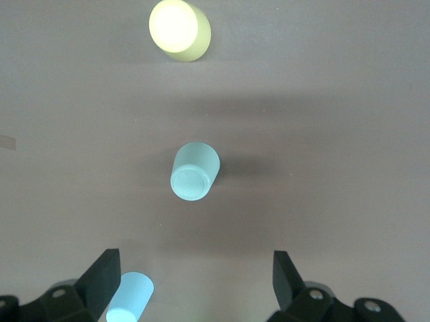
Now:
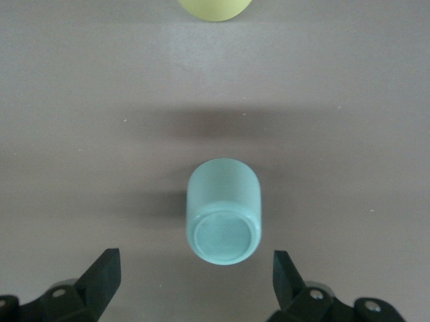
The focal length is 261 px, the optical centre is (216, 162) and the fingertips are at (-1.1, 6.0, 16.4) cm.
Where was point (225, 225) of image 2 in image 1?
[190, 177]
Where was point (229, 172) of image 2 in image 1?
[198, 150]
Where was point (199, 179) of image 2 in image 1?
[181, 152]
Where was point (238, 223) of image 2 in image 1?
[197, 177]
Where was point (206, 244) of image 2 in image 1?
[180, 187]
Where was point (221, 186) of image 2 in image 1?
[191, 157]
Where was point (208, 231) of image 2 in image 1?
[181, 180]
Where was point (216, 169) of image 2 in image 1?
[191, 148]
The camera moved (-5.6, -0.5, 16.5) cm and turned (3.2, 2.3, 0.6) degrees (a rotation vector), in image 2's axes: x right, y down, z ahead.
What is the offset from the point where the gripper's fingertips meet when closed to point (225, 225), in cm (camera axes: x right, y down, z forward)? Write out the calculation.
Same point in image 1: (190, 177)
Lens distortion: small
Without the rotation = (190, 177) rotated by (-3.2, -2.3, -0.6) degrees = (179, 192)
Parallax in x = 179 - 225 = -46 px
Pixels from centre = 179 - 216 = -37 px
Depth = (focal length × move right - pixels from centre × move ahead) / parallax = (261 × (-5.6) - (-37) × 16.5) / (-46) = (-1461.6 - (-610.5)) / (-46) = -851.1 / (-46) = 18.5 cm
Right of the camera = (x - centre x) × depth / focal length = (225 - 216) × 18.5 / 261 = 0.6 cm
Down from the camera = (y - centre y) × depth / focal length = (225 - 162) × 18.5 / 261 = 4.5 cm
Offset = (right, down, depth) - fingertips = (0.6, 4.5, 18.5) - (-1.1, 6.0, 16.4) = (1.7, -1.5, 2.1) cm
Is that point where the fingertips would close? no
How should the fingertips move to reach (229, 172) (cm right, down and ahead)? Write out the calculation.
Same point in image 1: (198, 150)
Lens distortion: small
Without the rotation = (198, 150) rotated by (-3.2, -2.3, -0.6) degrees = (187, 165)
Parallax in x = 187 - 229 = -42 px
Pixels from centre = 187 - 216 = -29 px
Depth = (focal length × move right - pixels from centre × move ahead) / parallax = (261 × (-5.6) - (-29) × 16.5) / (-42) = (-1461.6 - (-478.5)) / (-42) = -983.1 / (-42) = 23.4 cm
Right of the camera = (x - centre x) × depth / focal length = (229 - 216) × 23.4 / 261 = 1.2 cm
Down from the camera = (y - centre y) × depth / focal length = (172 - 162) × 23.4 / 261 = 0.9 cm
Offset = (right, down, depth) - fingertips = (1.2, 0.9, 23.4) - (-1.1, 6.0, 16.4) = (2.3, -5.1, 7.0) cm
Is that point where the fingertips would close? no
